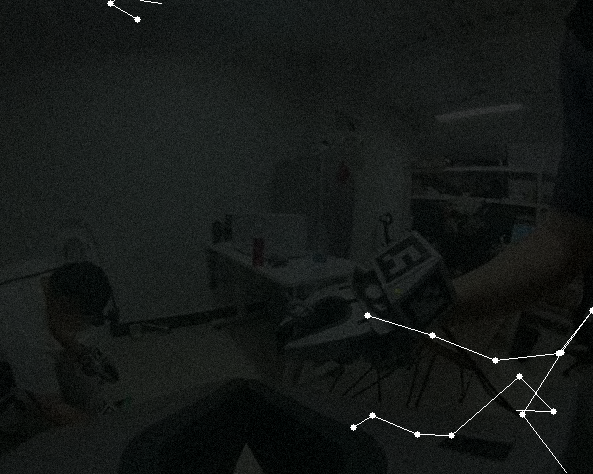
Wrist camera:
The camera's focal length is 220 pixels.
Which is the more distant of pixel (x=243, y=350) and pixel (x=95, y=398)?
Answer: pixel (x=243, y=350)
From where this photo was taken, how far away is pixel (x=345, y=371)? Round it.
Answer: 1.4m
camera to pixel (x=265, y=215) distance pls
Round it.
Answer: 1.2m
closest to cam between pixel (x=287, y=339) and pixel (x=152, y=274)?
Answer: pixel (x=287, y=339)
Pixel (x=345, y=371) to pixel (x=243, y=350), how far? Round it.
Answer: 0.8m
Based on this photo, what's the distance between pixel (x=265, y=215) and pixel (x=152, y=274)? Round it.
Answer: 1.1m
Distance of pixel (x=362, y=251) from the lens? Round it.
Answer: 2.9m
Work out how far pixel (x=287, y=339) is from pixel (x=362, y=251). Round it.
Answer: 2.7m
